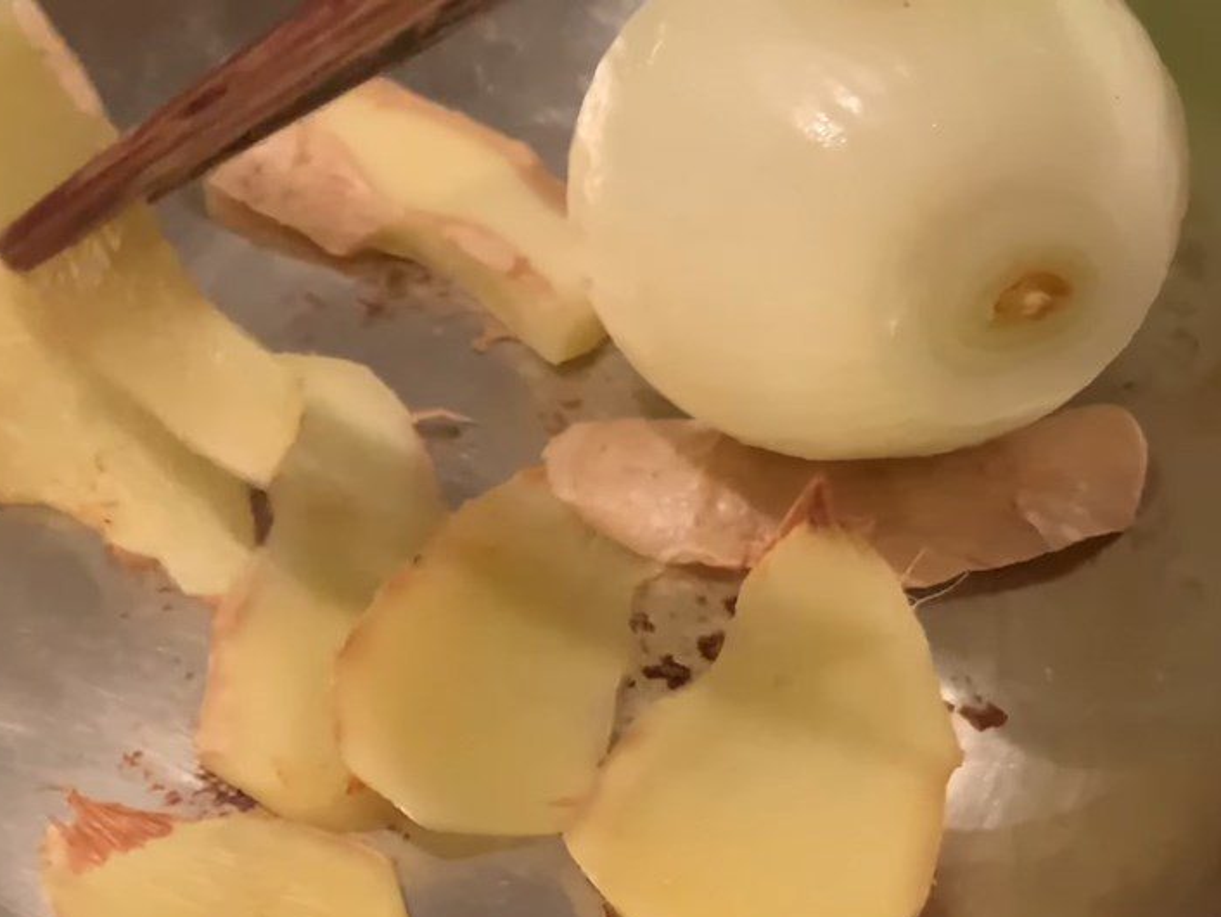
Range to the thin ginger slice at x=867, y=499 in centimeters?
Answer: ~31 cm
How far off is the point at x=153, y=862 from whoever took this picture in centimeters?
Answer: ~28 cm
Who is nearer to the camera, the point at x=806, y=833 or the point at x=490, y=298?
Answer: The point at x=806, y=833
The point at x=441, y=767 is how far from the camera in centimeters?
Answer: ~28 cm
